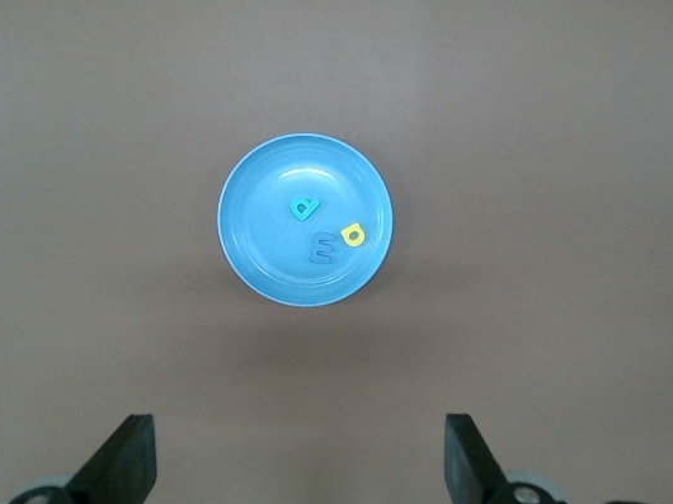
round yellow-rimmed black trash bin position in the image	round yellow-rimmed black trash bin not found
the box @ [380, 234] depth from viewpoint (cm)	can't see any box
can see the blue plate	yes
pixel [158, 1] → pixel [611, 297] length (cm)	63.4
